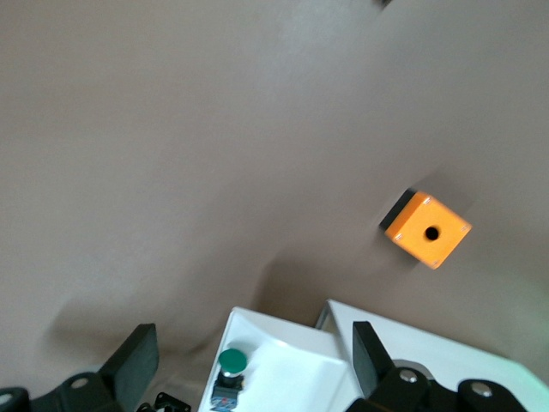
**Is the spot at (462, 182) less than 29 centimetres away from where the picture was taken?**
No.

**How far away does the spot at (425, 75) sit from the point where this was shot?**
44.7 centimetres.

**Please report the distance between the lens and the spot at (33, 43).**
43.0 centimetres.

